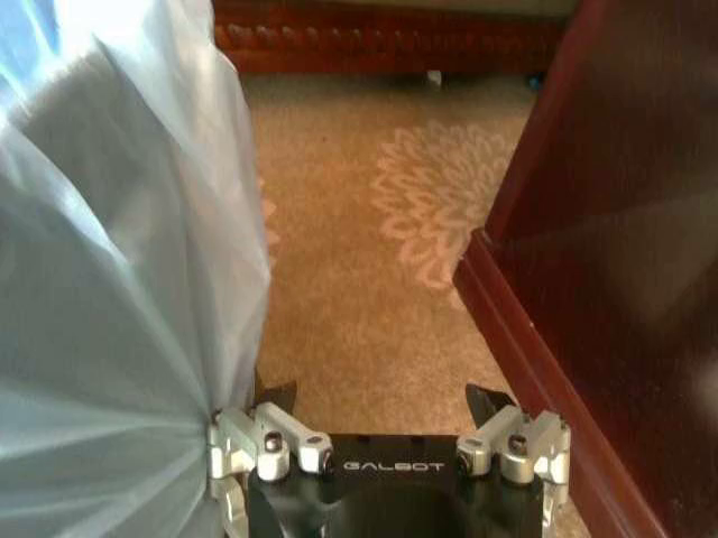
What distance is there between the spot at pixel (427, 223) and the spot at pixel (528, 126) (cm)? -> 20.8 centimeters
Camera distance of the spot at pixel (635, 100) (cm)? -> 31.4 centimeters
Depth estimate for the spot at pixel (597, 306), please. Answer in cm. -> 35.9 centimeters
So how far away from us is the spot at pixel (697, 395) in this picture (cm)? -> 29.4 centimeters
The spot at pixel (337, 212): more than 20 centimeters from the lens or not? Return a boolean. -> True
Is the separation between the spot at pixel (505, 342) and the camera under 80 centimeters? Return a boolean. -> True
